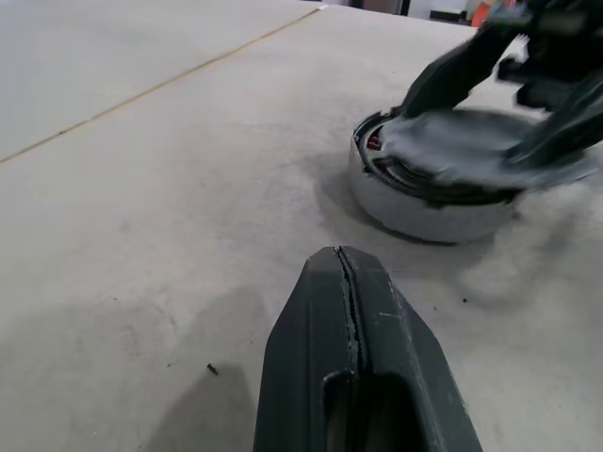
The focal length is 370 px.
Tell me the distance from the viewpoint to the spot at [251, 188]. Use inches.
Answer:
Approx. 8.4 inches.
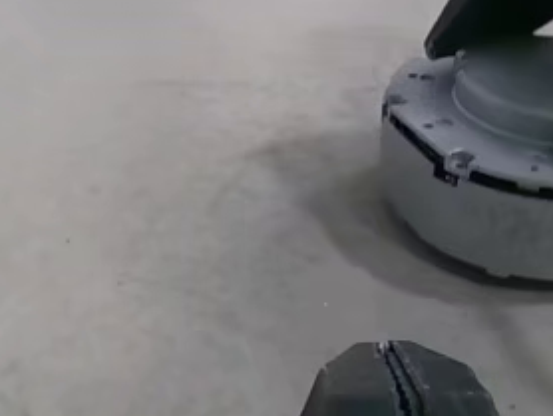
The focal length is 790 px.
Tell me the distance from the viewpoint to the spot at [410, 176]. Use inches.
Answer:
Approx. 7.5 inches.
